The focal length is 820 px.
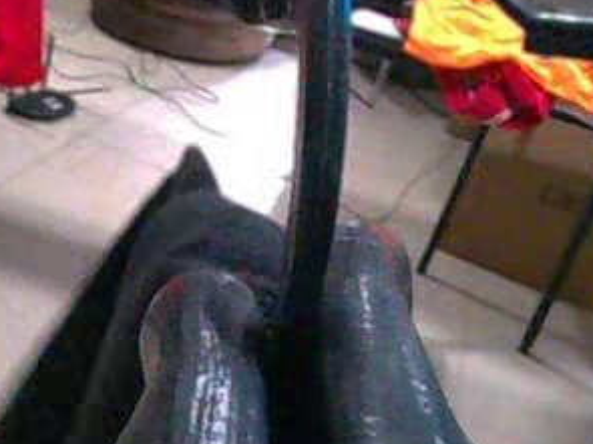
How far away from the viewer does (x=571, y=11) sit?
1.070 feet

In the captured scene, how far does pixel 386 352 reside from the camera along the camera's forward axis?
0.07 metres

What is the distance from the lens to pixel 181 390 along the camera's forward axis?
68 millimetres

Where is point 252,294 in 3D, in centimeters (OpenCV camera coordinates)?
(-0.5, 0.7, 8.3)

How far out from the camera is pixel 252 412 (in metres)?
0.07

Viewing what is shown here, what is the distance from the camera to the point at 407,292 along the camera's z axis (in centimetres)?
9.7

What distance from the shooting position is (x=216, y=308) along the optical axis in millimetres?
78

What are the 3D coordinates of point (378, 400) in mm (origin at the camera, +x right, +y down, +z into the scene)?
(7, 15, 70)

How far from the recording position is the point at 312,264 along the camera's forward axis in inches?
3.10

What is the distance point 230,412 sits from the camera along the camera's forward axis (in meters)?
0.07

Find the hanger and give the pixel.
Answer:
[306,65]
